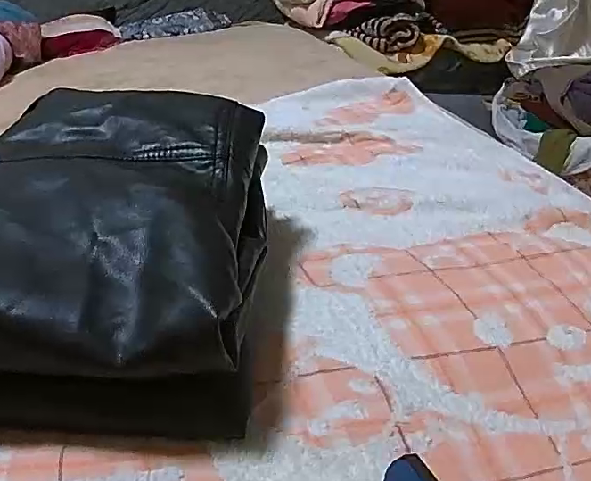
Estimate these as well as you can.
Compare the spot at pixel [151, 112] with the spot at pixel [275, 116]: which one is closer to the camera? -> The spot at pixel [151, 112] is in front.
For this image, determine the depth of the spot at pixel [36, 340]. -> Close to 188 mm.
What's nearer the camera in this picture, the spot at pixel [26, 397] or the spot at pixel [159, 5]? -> I'd say the spot at pixel [26, 397].
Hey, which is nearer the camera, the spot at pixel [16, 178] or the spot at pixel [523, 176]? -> The spot at pixel [16, 178] is in front.
